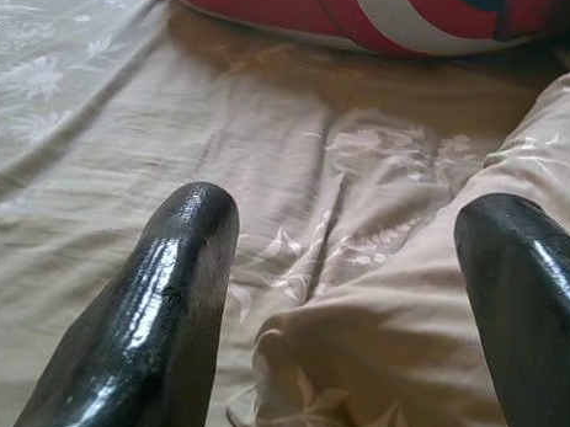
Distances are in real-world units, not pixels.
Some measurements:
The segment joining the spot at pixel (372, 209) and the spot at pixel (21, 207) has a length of 0.334 metres.
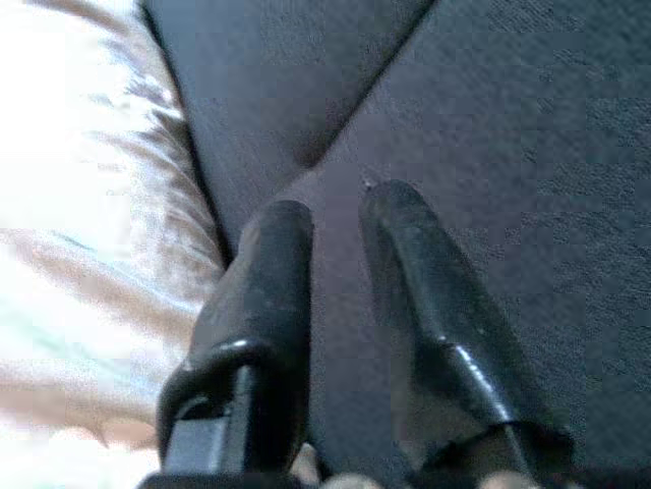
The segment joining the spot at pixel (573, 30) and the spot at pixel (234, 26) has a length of 0.206 metres.
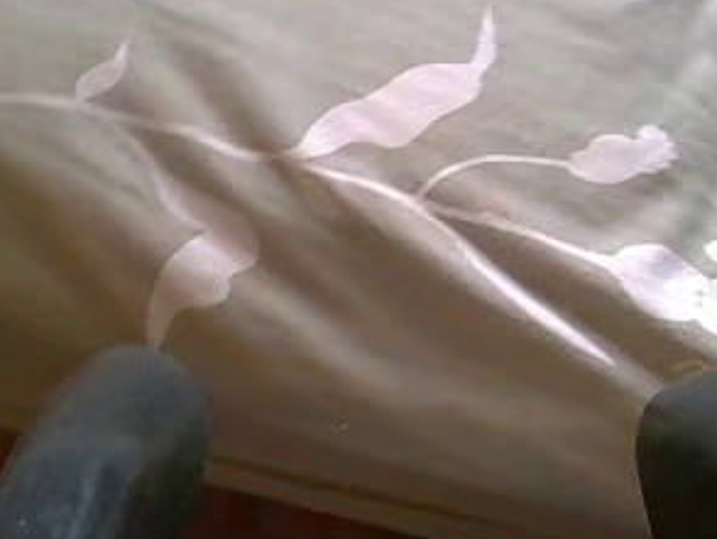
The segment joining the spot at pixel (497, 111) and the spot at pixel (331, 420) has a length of 0.103 metres.
